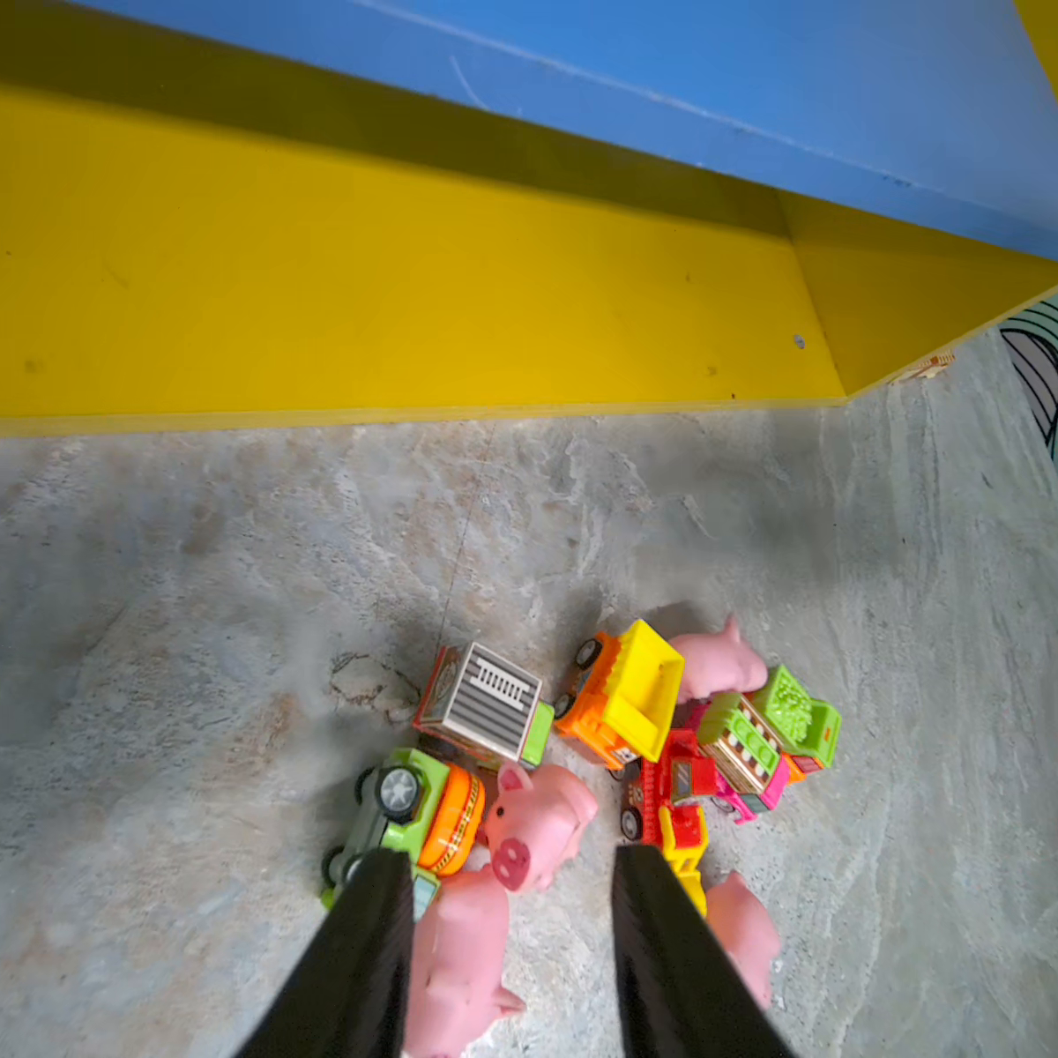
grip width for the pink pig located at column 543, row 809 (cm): 3
